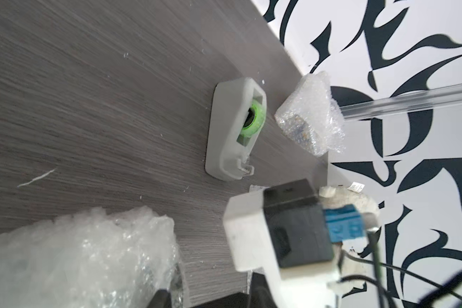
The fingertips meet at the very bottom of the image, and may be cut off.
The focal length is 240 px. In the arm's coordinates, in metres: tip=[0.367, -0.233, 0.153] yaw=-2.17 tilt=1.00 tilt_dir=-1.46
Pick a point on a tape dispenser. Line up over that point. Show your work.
Tape dispenser: pixel (233, 133)
Where the gripper would land: (73, 256)
Offset right in the picture ≈ 0.157 m
Offset up in the picture ≈ 0.111 m
Picture right, in the arm's axes = (cos(yaw), sin(yaw)) = (cos(-2.17), sin(-2.17)) = (-0.564, -0.826)
Picture up, in the arm's axes = (-sin(yaw), cos(yaw)) = (0.826, -0.564)
Move = offset right × picture right + offset up × picture up = 0.157 × (-0.564, -0.826) + 0.111 × (0.826, -0.564) = (0.003, -0.192) m
New position = tip + move = (0.367, -0.233) + (0.003, -0.192) = (0.370, -0.425) m
Distance to move = √(0.003² + (-0.192)²) = 0.192 m
Lined up before moving (within 0.02 m)? 0.192 ≥ 0.02, so no
